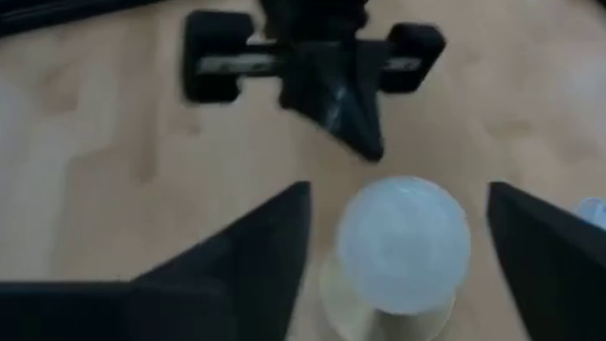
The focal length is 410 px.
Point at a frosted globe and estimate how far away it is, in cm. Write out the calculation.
Pixel: (403, 247)
Endpoints: (403, 177), (403, 313)
Apparent size = 313 − 177 = 136 px
Physical size ≈ 5.8 cm
Depth = focal length × physical size ÷ apparent size = 410 × 5.8 ÷ 136 = 17.5 cm
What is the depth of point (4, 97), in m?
0.442
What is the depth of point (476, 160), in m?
0.358
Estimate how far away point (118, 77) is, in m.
0.449
